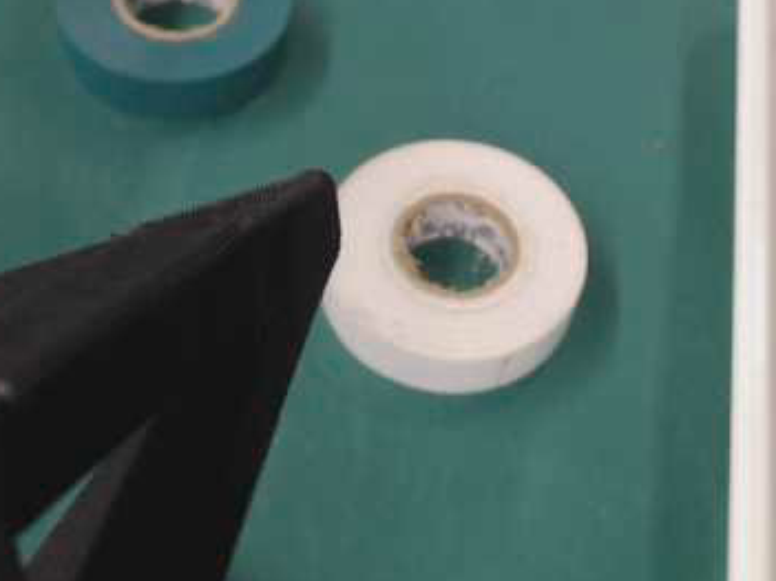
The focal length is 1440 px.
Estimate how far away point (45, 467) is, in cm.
8.9
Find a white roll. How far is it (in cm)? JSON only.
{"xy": [436, 339], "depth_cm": 38.2}
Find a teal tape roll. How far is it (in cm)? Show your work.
Position in the image: (171, 7)
Opposite edges: (58, 18), (288, 18)
Size in pixels = 288 - 58 = 230 px
True size ≈ 6.7 cm
Distance = focal length * true size / size in pixels = 1440 * 6.7 / 230 = 41.9 cm
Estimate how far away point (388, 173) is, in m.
0.411
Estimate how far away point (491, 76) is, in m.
0.467
